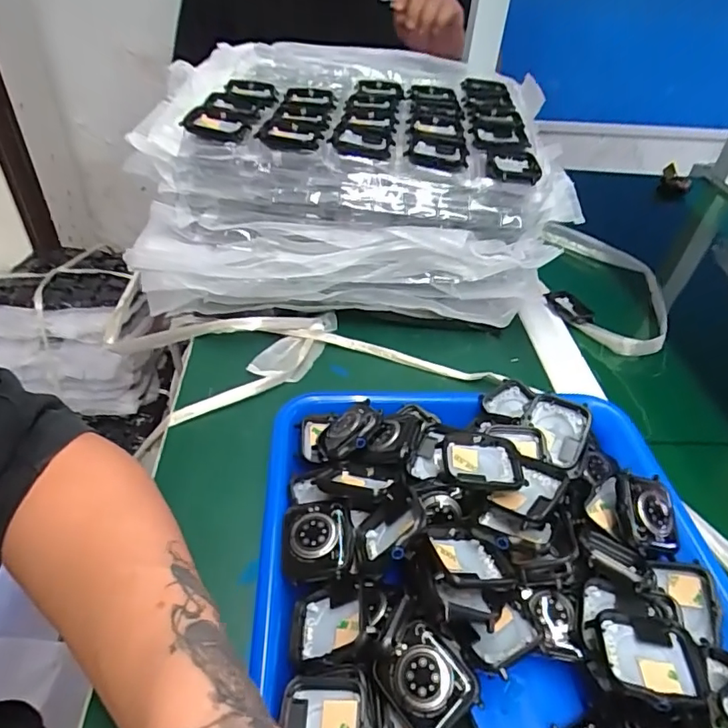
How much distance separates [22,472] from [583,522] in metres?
0.305

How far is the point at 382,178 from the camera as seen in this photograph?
0.390 metres

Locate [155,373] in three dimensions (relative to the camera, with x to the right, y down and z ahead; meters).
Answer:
(-0.440, 0.020, 1.103)

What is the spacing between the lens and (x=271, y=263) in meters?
0.434

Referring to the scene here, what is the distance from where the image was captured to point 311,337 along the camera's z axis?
452 mm

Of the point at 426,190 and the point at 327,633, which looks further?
the point at 426,190

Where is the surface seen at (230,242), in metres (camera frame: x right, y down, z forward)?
(-0.112, -0.102, 0.440)

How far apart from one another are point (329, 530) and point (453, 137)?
1.052ft

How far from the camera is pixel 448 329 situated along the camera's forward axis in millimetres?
477

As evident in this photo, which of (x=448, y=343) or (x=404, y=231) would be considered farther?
(x=448, y=343)

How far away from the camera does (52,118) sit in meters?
1.214

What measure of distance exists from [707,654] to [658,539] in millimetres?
62

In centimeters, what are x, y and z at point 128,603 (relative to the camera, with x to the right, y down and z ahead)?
(-9.1, 9.2, 20.1)

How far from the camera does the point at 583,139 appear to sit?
1268 millimetres

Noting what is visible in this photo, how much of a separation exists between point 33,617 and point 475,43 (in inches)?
35.03

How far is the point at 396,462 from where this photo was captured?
31.1cm

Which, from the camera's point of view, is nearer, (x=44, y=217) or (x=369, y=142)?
(x=369, y=142)

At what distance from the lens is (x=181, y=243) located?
1.423 feet

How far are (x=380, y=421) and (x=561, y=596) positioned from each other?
137mm

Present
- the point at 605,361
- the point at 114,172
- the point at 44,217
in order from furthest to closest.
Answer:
the point at 114,172 → the point at 44,217 → the point at 605,361

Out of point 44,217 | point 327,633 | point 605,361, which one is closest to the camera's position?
point 327,633

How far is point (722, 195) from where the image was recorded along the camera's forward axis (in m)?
0.802

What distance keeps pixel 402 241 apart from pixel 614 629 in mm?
292
